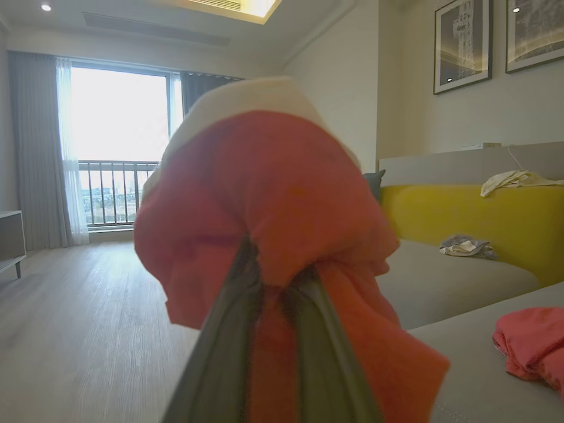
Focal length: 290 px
(1) Depth reading at the spot at pixel column 282, row 284? Give it in feet. Number only.
Solution: 0.3
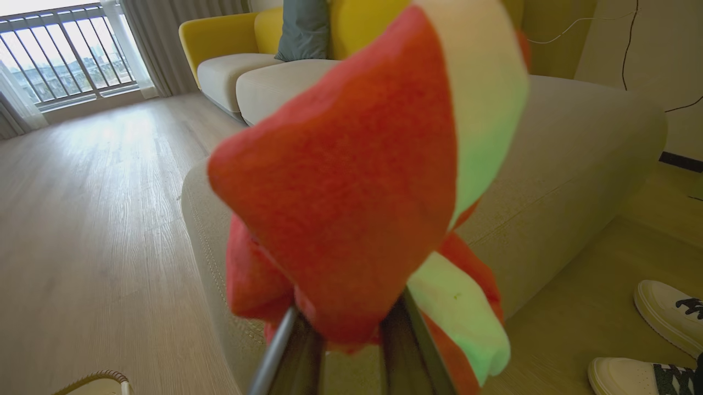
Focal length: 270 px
(2) Depth reading at the spot at pixel column 278, row 90? Give it in feet. Number only.
Solution: 3.6
